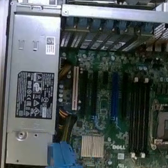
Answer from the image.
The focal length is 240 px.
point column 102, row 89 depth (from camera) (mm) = 491
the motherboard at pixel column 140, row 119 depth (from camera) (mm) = 498
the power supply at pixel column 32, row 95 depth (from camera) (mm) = 320
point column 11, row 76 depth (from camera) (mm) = 317
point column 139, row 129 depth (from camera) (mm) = 496
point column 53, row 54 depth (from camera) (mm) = 331
